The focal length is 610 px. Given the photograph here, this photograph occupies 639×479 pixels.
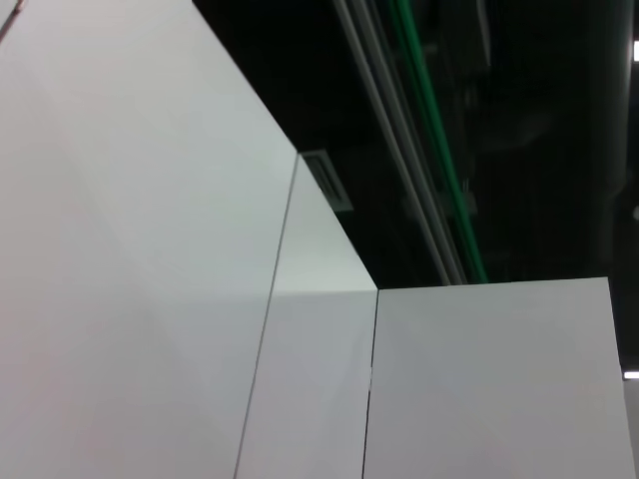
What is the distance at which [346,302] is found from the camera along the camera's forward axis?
0.952m

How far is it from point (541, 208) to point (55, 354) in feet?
10.122

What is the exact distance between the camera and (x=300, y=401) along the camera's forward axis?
2.433ft

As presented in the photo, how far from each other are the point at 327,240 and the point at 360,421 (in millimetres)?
278

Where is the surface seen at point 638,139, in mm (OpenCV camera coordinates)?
(1514, -482, 2858)

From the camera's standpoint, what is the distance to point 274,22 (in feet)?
7.166

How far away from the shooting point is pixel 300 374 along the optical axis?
0.753 meters

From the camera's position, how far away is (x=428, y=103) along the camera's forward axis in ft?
7.496

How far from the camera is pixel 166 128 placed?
1.914 ft

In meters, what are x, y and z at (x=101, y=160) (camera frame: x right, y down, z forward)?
(-0.172, -0.067, 0.497)

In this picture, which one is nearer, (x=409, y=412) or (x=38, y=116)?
(x=38, y=116)

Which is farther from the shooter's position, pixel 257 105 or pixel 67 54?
pixel 257 105

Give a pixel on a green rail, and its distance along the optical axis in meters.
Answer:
[429, 110], 2.315 meters

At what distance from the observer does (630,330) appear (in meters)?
4.428

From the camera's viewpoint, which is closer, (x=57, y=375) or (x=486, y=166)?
(x=57, y=375)

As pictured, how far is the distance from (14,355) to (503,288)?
82.6 centimetres

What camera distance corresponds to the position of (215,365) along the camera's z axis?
0.586 m

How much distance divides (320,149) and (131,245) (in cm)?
224.5
